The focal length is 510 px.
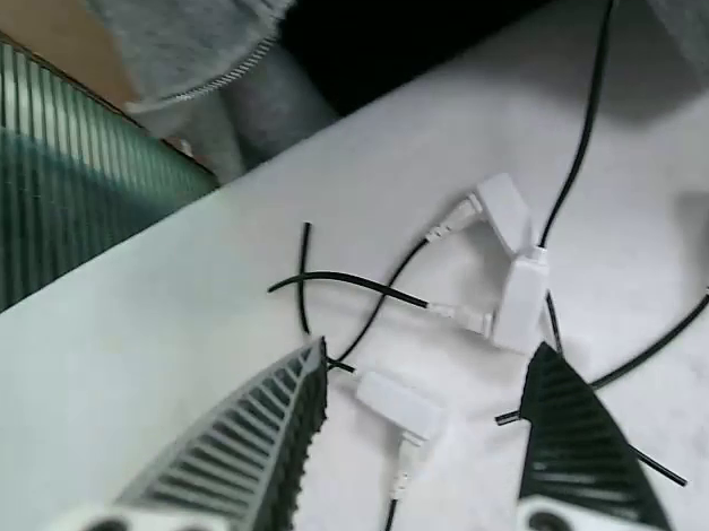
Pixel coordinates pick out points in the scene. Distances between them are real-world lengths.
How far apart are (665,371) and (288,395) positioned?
22.0cm

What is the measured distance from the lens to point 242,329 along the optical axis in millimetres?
351

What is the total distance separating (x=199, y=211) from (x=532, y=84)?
24.9cm

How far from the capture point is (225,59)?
21.9cm

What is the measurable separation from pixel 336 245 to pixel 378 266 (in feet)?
0.107

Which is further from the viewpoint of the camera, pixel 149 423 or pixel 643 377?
pixel 149 423

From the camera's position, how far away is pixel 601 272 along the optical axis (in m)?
0.275

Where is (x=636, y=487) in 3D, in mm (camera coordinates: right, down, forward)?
(46, 37, 85)

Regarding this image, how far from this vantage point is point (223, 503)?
0.083 meters

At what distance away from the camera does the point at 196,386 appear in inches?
13.97

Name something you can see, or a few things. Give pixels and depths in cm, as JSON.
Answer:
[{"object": "white plug", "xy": [398, 403], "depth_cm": 28.3}]

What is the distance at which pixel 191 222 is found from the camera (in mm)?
387

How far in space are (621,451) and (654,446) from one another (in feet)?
0.619

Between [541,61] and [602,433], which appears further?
[541,61]

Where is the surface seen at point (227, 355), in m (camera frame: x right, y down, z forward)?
(-0.087, 0.062, 0.351)

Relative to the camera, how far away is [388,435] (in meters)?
0.297

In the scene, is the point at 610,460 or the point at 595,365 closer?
the point at 610,460

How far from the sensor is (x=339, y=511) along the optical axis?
0.293 meters
